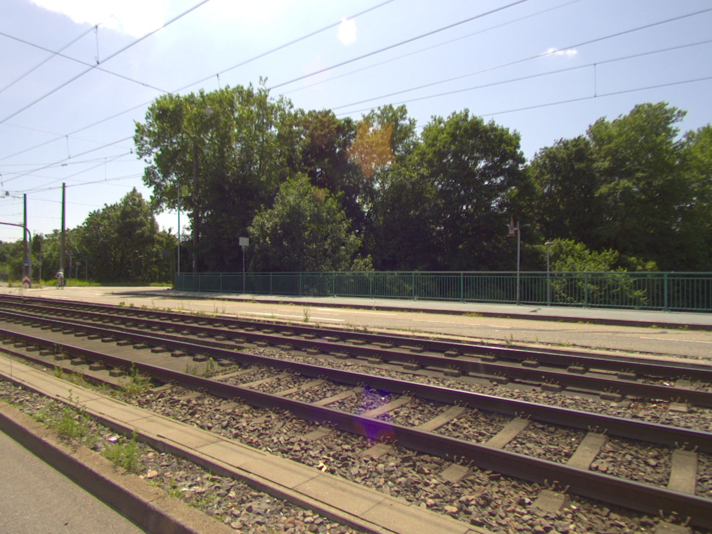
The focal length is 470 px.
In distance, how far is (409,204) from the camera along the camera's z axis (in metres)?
40.2

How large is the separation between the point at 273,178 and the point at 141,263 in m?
40.3

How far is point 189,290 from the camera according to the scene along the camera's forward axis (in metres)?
33.3

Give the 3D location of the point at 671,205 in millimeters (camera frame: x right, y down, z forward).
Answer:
(27929, -5357, 44222)

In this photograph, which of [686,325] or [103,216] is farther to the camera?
[103,216]

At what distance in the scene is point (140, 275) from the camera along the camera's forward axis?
63235 millimetres

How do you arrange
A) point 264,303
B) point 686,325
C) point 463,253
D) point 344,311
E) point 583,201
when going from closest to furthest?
point 686,325, point 344,311, point 264,303, point 463,253, point 583,201

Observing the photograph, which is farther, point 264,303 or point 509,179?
point 509,179

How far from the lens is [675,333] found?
11620mm

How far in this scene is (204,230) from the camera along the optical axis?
3424cm

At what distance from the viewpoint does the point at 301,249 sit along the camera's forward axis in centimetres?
3199

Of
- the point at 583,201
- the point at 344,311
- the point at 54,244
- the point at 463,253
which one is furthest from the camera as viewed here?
the point at 54,244

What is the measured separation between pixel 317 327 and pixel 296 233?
19.2m

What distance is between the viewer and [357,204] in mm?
46046

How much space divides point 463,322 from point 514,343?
468 cm

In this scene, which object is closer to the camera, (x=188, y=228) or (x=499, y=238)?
(x=499, y=238)

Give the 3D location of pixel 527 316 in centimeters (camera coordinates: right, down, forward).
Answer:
(558, 157, 1599)

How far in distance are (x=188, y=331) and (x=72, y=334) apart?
2.61 metres

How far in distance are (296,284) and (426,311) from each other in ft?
52.7

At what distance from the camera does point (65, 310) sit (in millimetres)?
15158

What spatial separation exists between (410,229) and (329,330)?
3229cm

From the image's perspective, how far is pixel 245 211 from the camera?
35108mm

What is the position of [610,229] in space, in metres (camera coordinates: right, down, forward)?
(22.33, -3.26, 43.55)
